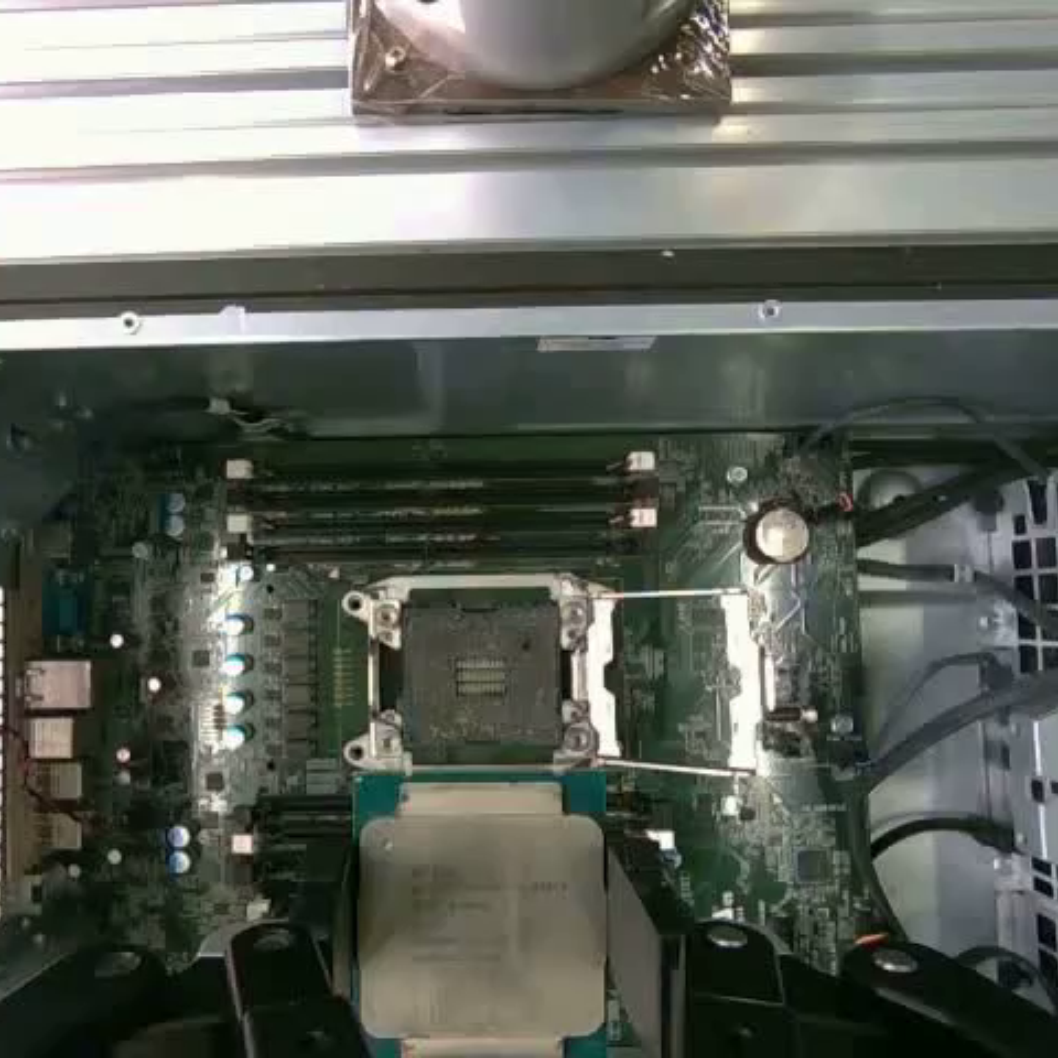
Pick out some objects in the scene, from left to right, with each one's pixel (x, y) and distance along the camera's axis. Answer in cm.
green computer motherboard: [208, 589]; 33.3 cm
silver round metal object: [726, 935]; 11.5 cm
silver round metal object: [781, 534]; 32.5 cm
black cable: [856, 796]; 30.6 cm
silver round metal object: [884, 488]; 34.5 cm
silver round metal object: [889, 959]; 10.6 cm
black cable: [992, 668]; 33.6 cm
black cable: [997, 836]; 32.4 cm

